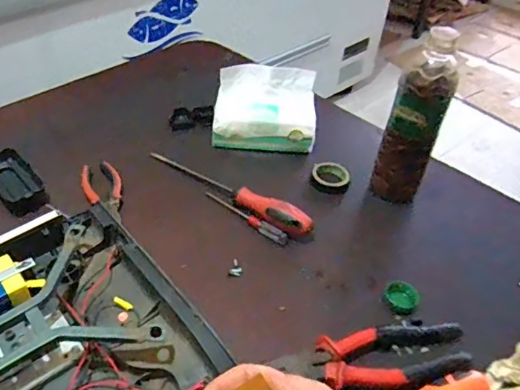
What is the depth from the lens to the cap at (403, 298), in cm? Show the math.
Edges: (382, 298), (420, 298)
Physical size across the view ≈ 3.9 cm
Size in the image = 420 − 382 = 38 px
Focal length ≈ 490 px
Distance from the camera = focal length × physical size ÷ size in the image = 490 × 3.9 ÷ 38 = 50.3 cm
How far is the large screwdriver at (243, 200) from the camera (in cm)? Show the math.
Edges: (150, 152), (305, 236)
Physical size across the view ≈ 22.4 cm
Size in the image = √((305 − 150)² + (236 − 152)²) = 176 px
Distance from the camera = focal length × physical size ÷ size in the image = 490 × 22.4 ÷ 176 = 62.4 cm
